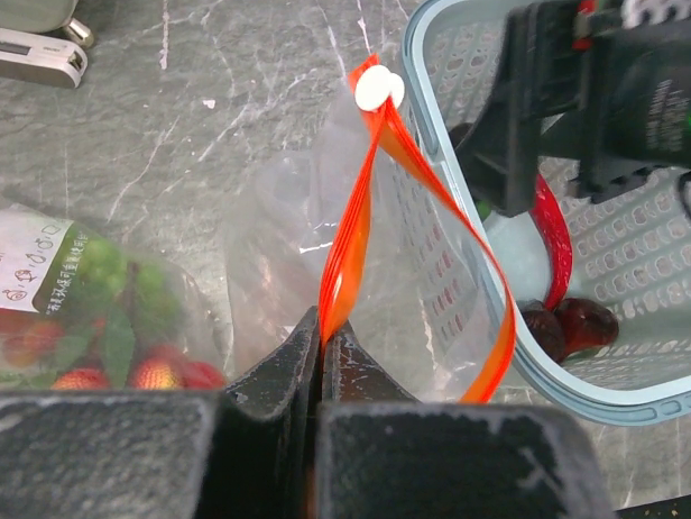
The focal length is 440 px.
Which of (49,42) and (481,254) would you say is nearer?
(481,254)

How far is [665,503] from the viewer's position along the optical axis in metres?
0.37

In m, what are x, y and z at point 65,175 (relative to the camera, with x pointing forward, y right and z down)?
(0.407, -0.261, -0.078)

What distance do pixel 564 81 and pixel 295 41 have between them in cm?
36.4

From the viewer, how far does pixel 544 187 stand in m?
0.42

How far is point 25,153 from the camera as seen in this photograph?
1.347ft

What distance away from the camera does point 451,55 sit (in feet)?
1.14

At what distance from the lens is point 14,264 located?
287 millimetres

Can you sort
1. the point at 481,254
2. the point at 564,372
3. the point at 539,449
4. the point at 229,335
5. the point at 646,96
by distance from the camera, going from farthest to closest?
1. the point at 229,335
2. the point at 481,254
3. the point at 564,372
4. the point at 646,96
5. the point at 539,449

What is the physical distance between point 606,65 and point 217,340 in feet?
1.07

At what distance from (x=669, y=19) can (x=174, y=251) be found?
375 mm

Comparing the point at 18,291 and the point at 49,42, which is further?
the point at 49,42

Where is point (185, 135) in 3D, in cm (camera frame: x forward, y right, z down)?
(43.7, -15.9, -12.3)

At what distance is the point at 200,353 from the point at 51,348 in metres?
0.12

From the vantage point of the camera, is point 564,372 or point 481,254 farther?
point 481,254

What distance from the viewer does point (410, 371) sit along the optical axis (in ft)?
1.25

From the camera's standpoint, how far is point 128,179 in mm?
414

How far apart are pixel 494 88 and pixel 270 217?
0.25 m

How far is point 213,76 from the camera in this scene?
466 millimetres

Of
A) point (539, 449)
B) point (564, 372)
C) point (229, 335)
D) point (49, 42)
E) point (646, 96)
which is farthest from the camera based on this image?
point (49, 42)

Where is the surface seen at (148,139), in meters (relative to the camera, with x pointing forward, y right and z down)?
(0.431, -0.193, -0.117)

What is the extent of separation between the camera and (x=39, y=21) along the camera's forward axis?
0.42 meters

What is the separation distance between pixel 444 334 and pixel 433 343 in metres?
0.02
